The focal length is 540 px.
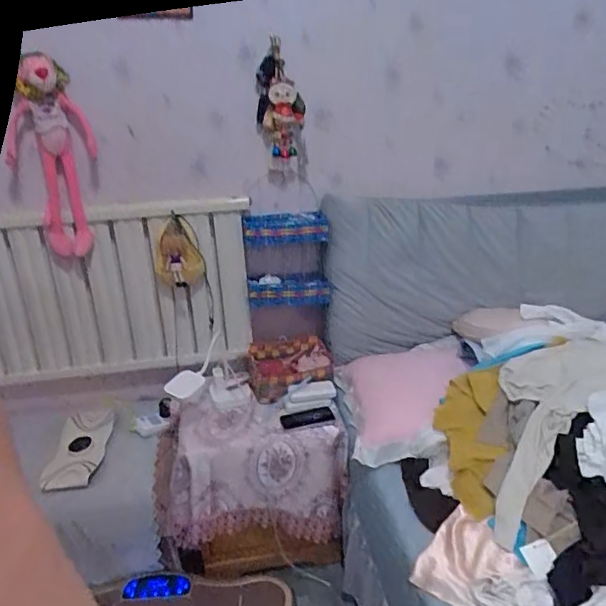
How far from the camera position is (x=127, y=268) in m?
1.368

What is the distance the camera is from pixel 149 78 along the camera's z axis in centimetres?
113.2

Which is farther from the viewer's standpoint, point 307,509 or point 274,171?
point 307,509

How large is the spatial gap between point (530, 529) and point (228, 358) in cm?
87.9

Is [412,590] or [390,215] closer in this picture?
[412,590]

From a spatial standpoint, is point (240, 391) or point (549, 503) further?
point (240, 391)

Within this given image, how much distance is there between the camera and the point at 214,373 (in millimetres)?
1508

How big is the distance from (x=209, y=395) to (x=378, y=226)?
661 millimetres

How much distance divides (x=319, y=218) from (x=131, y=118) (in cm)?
51.1

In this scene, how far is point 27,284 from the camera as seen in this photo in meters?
1.320

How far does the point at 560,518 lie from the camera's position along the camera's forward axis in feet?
3.320

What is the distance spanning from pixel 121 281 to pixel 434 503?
931 millimetres

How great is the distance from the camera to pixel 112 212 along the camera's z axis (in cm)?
128.3

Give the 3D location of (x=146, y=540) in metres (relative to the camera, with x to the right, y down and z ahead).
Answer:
(-0.412, 0.625, 1.418)

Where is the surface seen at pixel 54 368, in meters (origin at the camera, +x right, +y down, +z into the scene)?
(-0.657, 0.172, 1.420)

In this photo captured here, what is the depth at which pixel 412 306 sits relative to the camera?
64.36 inches

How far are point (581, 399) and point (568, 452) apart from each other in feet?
0.414

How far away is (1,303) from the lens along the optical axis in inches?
52.10

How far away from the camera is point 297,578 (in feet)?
5.065

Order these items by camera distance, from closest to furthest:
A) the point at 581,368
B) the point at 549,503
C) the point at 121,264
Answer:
1. the point at 549,503
2. the point at 581,368
3. the point at 121,264

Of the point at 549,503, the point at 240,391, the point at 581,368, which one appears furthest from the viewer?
the point at 240,391

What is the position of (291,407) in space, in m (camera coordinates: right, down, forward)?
(-0.033, 0.294, 1.518)

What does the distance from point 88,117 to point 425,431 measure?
1.053 meters
